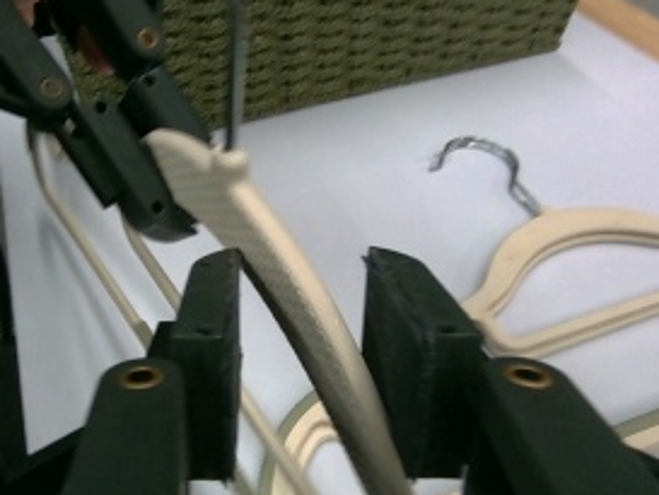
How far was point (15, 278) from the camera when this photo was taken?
10.60 inches

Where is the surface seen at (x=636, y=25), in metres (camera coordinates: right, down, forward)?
(0.276, -0.202, 0.522)

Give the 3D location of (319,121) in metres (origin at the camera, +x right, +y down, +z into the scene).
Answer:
(-0.008, -0.089, 0.377)

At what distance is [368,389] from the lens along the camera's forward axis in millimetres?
93

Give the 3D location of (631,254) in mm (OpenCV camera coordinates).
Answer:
(165, 4, 314)

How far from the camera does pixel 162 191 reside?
0.445ft

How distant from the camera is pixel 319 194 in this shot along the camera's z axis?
32.9cm

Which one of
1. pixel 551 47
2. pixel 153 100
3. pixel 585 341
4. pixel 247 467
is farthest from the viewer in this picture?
pixel 551 47

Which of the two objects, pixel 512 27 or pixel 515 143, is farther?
pixel 512 27

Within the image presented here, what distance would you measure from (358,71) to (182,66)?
0.13m

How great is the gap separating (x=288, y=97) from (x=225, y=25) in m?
0.07

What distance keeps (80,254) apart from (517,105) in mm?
319

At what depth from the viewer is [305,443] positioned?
0.22 metres

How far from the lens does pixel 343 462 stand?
8.78 inches

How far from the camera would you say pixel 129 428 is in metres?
0.06

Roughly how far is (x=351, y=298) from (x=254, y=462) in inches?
3.88

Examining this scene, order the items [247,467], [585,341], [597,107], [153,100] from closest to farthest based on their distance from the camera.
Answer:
[153,100], [247,467], [585,341], [597,107]

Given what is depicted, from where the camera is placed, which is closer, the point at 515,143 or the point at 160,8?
the point at 160,8

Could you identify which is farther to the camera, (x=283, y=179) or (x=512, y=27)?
(x=512, y=27)

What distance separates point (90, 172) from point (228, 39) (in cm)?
21.2

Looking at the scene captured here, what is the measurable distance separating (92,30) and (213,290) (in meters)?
0.10

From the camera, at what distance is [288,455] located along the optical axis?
0.22 m

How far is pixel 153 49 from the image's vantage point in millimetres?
139
